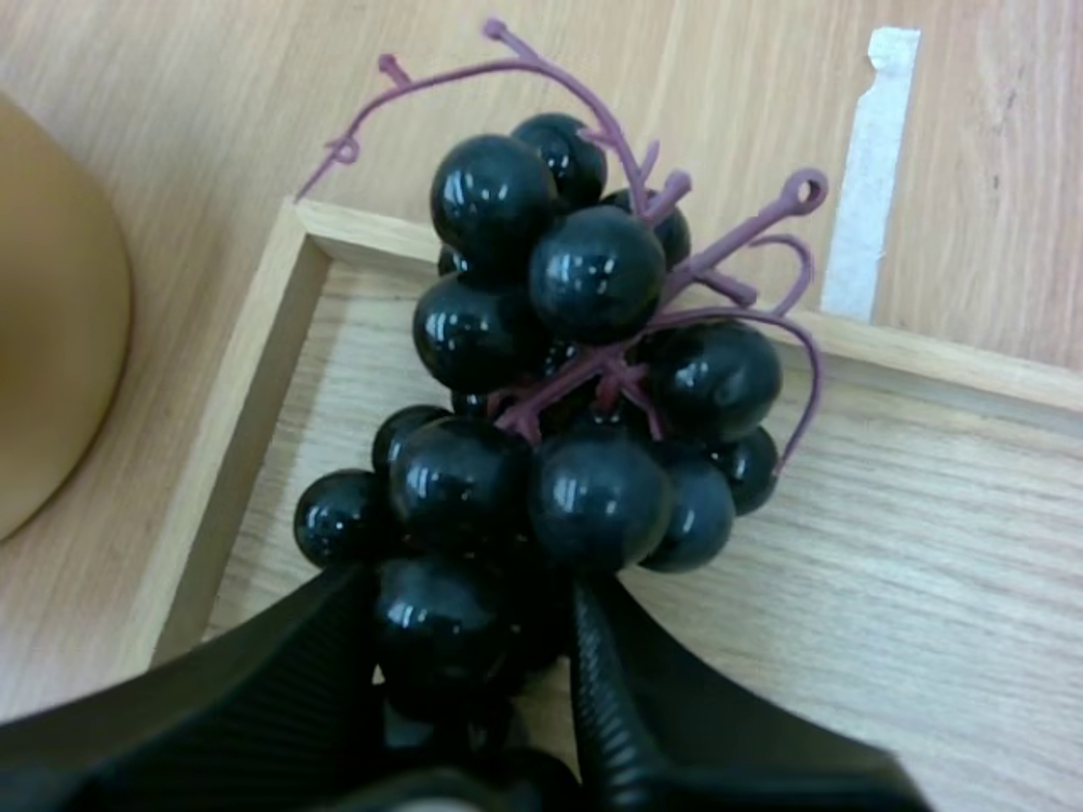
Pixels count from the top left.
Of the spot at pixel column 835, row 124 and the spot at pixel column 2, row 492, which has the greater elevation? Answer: the spot at pixel column 2, row 492
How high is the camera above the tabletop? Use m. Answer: 0.151 m
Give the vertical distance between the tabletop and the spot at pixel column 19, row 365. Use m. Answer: 0.038 m
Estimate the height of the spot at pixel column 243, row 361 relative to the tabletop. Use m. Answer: 0.023 m
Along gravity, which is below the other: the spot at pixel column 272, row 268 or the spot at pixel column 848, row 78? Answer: the spot at pixel column 848, row 78
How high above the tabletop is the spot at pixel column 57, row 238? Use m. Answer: 0.032 m
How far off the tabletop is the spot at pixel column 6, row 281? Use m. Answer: 0.046 m
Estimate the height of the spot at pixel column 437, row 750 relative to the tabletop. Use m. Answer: 0.038 m
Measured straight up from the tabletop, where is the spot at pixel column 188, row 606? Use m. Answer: 0.018 m
